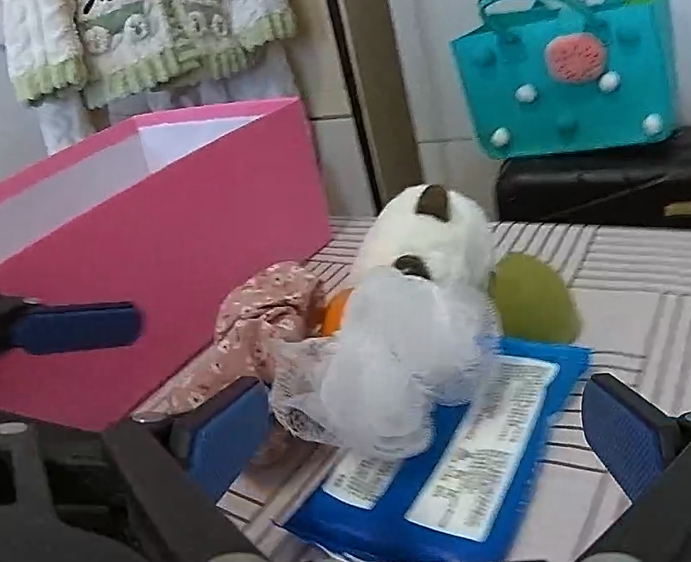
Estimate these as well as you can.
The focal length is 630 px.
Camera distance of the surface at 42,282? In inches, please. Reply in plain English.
It's roughly 11.2 inches from the lens.

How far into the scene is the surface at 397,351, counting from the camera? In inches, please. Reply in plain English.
Somewhere near 8.2 inches.

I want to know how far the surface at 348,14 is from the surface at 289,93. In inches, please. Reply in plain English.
It comes to 8.4 inches.

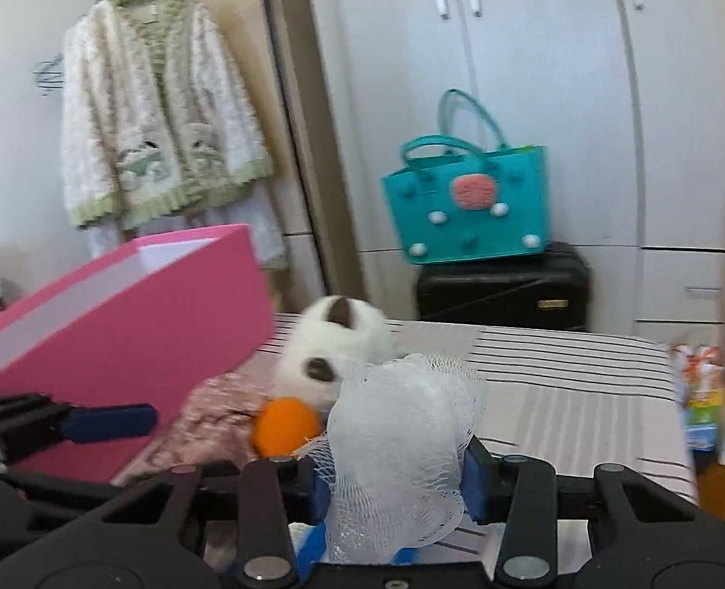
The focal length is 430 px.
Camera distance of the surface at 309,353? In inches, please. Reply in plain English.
It's roughly 10.0 inches from the lens.

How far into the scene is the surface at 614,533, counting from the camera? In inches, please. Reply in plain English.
Somewhere near 2.2 inches.

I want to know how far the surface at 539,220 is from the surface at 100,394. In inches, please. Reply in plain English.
It comes to 29.4 inches.

